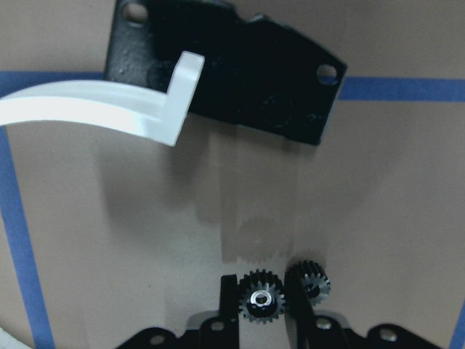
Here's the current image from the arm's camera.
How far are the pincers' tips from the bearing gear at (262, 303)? About 0.6 cm.
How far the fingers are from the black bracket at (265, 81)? About 9.8 cm.
